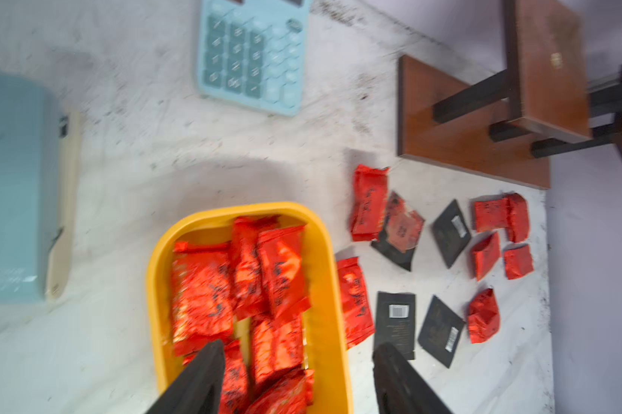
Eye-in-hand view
Query: How far are the gripper fingertips from the red sachet seen at (x=354, y=298)? No need to be exact.
Result: 25 cm
Query: The red tea bag seen at (x=279, y=242), relative to the gripper: left side or right side?
Result: left
Query: 37 cm forward along the gripper axis — would that still leave it short of the red tea bag seen at (x=279, y=242)? Return a boolean.
Result: false
